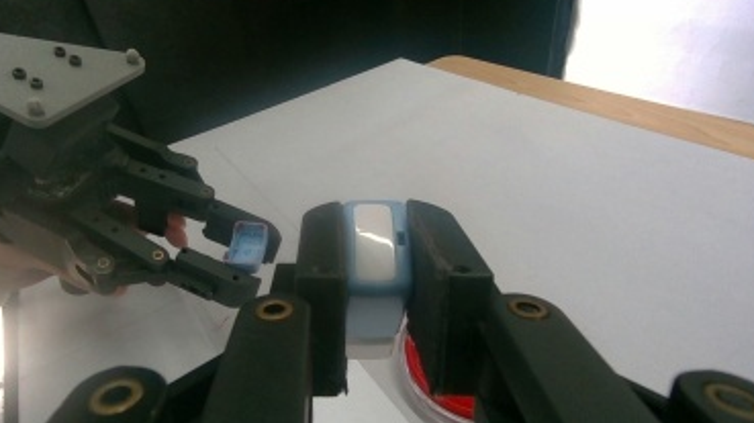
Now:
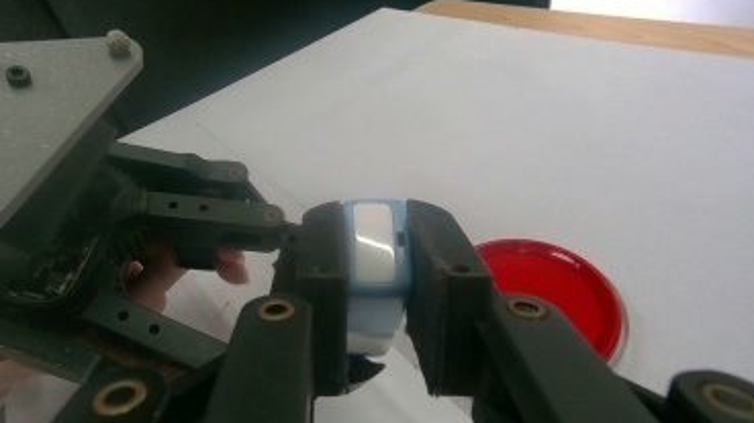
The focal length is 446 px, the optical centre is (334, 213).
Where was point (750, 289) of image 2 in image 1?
[685, 356]
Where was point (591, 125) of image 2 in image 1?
[572, 193]
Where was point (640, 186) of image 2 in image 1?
[606, 254]
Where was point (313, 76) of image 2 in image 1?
[328, 116]
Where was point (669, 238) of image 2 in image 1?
[623, 303]
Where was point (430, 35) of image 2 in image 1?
[439, 91]
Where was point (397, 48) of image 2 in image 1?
[408, 99]
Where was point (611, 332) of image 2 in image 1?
hidden
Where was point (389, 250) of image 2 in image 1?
moved
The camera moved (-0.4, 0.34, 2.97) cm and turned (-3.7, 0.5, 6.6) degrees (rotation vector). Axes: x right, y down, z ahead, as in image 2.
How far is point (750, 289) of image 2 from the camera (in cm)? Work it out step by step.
In image 1: (685, 356)
Lens distortion: small
Without the rotation = (685, 356) rotated by (3.7, -0.5, -6.6) degrees = (686, 284)
Shift in x = 686 - 750 = -64 px
Pixels from centre = 686 - 334 = 352 px
Depth = (focal length · move right - pixels from centre · move ahead) / shift = (446 · (-0.4) - 352 · 2.97) / (-64) = (-178.4 - 1045.44) / (-64) = -1223.84 / (-64) = 19.1 cm
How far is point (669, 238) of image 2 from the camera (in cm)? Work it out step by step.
In image 1: (623, 303)
Lens distortion: small
Without the rotation = (623, 303) rotated by (3.7, -0.5, -6.6) degrees = (622, 240)
Shift in x = 622 - 669 = -47 px
Pixels from centre = 622 - 334 = 288 px
Depth = (focal length · move right - pixels from centre · move ahead) / shift = (446 · (-0.4) - 288 · 2.97) / (-47) = (-178.4 - 855.36) / (-47) = -1033.76 / (-47) = 22.0 cm
